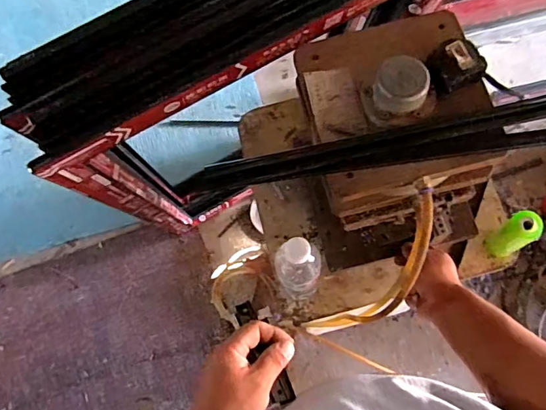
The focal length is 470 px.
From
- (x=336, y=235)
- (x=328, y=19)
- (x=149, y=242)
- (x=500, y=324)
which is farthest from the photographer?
(x=149, y=242)

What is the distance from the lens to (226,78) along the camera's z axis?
1.954ft

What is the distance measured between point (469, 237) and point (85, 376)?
4.573 ft

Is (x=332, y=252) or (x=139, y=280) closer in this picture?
(x=332, y=252)

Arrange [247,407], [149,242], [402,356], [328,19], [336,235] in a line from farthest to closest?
1. [149,242]
2. [402,356]
3. [336,235]
4. [328,19]
5. [247,407]

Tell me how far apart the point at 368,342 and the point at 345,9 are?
1230 mm

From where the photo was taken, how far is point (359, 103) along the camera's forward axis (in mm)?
587

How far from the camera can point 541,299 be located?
5.059ft

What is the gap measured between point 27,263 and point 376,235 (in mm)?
1454

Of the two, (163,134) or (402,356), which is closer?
(402,356)

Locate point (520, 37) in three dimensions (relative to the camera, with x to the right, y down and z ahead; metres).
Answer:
(0.955, -0.641, 1.827)

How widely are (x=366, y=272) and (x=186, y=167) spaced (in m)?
1.257

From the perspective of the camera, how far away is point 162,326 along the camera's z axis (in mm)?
1610

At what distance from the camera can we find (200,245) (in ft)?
5.526

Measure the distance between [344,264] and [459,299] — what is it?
7.89 inches

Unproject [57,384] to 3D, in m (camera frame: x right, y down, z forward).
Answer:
(-0.750, 0.629, 1.607)

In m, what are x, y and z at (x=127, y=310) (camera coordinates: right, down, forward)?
(-0.512, 0.376, 1.647)

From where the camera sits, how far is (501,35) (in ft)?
6.106

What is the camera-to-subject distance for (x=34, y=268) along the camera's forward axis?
171.4 centimetres

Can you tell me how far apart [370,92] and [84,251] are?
143.6 centimetres

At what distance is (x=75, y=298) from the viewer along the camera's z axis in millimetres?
1686

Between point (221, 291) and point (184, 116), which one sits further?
point (184, 116)

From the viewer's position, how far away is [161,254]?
1.670 m
